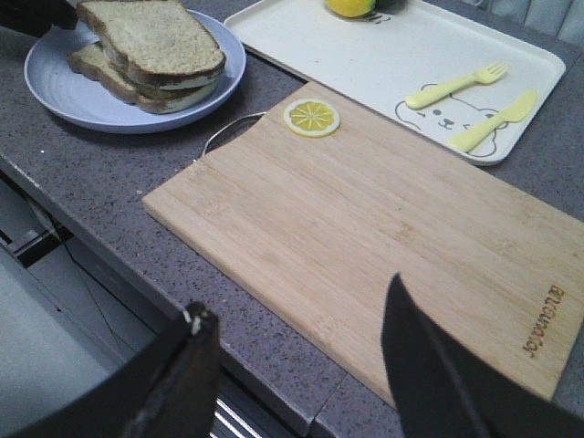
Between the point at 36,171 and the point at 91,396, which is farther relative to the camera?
the point at 36,171

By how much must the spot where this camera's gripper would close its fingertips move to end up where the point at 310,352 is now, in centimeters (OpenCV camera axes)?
(1.2, 7.1, 20.5)

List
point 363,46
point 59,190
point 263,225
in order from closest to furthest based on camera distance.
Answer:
point 263,225, point 59,190, point 363,46

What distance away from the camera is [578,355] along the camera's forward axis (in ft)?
1.098

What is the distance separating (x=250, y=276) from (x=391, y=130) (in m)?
0.220

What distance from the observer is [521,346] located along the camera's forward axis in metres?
0.317

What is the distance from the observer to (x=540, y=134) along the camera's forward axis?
19.70 inches

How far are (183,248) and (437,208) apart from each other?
22.0 centimetres

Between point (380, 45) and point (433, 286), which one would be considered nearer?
point (433, 286)

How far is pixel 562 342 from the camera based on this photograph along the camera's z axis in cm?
32.2

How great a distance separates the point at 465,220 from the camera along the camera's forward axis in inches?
15.31

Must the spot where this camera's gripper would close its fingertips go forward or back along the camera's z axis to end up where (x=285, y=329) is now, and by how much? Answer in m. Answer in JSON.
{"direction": "forward", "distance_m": 0.214}

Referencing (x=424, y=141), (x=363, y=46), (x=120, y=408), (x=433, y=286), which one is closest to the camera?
(x=120, y=408)

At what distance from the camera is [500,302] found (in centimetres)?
33.9

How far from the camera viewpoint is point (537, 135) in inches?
19.62

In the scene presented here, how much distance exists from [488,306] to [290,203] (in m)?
0.174

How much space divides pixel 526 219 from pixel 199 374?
37.4 cm

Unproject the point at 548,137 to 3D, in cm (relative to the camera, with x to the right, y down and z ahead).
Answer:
(28.5, -7.8, 49.8)

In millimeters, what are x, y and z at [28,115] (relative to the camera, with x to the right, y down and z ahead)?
(-263, -94, 458)

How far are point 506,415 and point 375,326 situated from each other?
263 mm

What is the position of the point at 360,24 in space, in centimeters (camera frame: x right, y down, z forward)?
(9.8, -25.2, 61.8)

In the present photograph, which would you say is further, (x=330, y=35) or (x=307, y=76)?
(x=330, y=35)

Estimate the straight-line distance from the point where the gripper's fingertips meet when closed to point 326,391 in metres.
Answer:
0.210

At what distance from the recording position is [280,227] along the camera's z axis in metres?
0.370

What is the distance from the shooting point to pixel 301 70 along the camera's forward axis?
51.6 centimetres

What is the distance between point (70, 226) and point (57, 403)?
89.9 centimetres

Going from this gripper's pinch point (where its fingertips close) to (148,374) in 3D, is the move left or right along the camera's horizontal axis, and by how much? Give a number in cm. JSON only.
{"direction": "left", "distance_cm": 2.8}
